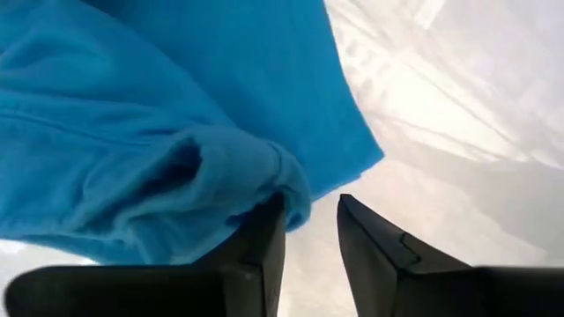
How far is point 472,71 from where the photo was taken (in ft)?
0.523

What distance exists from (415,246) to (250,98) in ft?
0.333

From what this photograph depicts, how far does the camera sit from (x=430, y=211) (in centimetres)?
18.0

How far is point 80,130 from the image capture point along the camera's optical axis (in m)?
0.111

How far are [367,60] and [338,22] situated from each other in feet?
0.083

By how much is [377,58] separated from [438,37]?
35 millimetres

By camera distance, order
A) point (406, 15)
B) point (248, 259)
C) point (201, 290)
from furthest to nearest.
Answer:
point (406, 15), point (248, 259), point (201, 290)

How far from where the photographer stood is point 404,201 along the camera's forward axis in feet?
0.580

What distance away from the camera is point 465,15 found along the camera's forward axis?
0.151 metres

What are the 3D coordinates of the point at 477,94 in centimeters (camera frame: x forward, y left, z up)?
(16.3, -11.2, 3.8)

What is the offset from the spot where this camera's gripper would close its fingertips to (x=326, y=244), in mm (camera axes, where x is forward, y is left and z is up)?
(71, -17, -35)

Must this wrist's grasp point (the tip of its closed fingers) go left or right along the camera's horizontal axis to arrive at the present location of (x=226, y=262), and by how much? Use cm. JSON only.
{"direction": "left", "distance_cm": 2.2}

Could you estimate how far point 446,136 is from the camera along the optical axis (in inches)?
6.63

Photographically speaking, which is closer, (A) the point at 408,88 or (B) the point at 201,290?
(B) the point at 201,290

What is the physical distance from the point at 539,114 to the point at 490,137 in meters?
0.032

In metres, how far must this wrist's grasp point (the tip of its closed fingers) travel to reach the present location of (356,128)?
0.065

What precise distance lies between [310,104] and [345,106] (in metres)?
0.019

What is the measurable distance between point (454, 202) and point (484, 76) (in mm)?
78

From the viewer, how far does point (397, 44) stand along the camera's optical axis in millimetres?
152

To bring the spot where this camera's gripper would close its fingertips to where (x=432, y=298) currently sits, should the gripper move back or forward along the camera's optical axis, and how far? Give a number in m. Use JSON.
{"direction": "back", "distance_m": 0.059}

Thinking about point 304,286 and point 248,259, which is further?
point 304,286

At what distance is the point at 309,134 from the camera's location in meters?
0.147

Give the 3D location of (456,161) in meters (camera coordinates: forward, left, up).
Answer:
(0.173, -0.106, -0.001)

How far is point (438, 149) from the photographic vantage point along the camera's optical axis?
0.558ft

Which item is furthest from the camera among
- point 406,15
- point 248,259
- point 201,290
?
point 406,15

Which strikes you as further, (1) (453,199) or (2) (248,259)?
(1) (453,199)

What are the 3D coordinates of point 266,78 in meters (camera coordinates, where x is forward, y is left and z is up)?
(0.141, 0.008, 0.040)
